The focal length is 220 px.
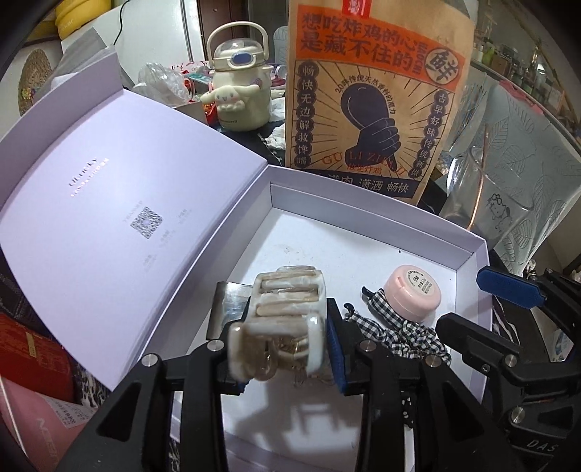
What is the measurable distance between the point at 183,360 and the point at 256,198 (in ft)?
0.50

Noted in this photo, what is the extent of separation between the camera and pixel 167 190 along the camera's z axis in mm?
146

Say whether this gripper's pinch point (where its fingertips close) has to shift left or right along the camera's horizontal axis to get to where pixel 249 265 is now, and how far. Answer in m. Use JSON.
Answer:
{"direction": "left", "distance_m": 0.036}

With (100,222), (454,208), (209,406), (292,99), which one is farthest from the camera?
(454,208)

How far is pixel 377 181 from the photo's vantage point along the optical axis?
0.666 feet

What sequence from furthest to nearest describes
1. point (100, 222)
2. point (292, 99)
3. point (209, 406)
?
1. point (292, 99)
2. point (100, 222)
3. point (209, 406)

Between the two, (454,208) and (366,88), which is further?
(454,208)

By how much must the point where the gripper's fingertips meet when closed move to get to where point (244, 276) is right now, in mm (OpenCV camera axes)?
(-40, -8, 63)

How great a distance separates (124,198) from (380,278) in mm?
225

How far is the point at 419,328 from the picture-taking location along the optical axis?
14.3 cm

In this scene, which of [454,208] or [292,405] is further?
[454,208]

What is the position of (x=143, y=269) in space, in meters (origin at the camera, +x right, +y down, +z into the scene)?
(-0.095, 0.016, 0.122)

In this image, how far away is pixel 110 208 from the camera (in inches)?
4.84

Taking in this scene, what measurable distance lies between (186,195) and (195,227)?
0.03m

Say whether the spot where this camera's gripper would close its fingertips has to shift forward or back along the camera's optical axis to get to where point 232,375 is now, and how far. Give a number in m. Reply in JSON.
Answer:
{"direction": "back", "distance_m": 0.066}

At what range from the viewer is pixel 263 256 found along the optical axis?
0.20 meters

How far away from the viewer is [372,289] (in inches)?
7.32

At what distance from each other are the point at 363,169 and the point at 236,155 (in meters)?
0.12

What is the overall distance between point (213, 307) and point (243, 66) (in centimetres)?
31.0

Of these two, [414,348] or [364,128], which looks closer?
[414,348]

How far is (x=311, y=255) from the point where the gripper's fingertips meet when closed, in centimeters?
8.2

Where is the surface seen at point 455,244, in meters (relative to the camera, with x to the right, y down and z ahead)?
(0.157, -0.001, 0.169)

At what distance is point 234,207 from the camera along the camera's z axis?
16.7cm

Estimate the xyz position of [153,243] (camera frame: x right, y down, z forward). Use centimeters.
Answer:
(-9.2, -0.2, 13.0)

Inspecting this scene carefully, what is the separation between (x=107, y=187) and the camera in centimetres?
12.6

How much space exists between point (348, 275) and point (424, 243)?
0.272 feet

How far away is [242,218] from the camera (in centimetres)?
18.4
